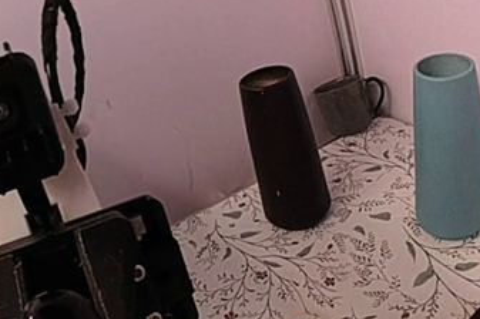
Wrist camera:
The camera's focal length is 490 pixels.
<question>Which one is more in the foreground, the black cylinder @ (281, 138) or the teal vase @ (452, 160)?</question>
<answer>teal vase</answer>
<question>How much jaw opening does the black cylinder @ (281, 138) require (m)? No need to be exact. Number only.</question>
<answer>0.08</answer>
